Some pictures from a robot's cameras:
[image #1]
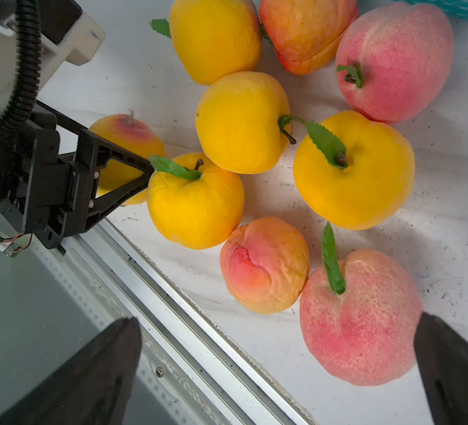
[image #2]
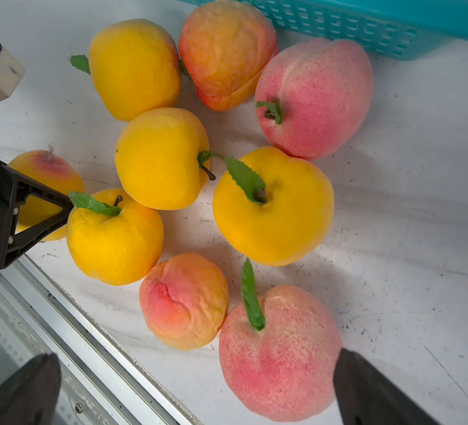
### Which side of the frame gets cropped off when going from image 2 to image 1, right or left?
Right.

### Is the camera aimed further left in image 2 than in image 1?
No.

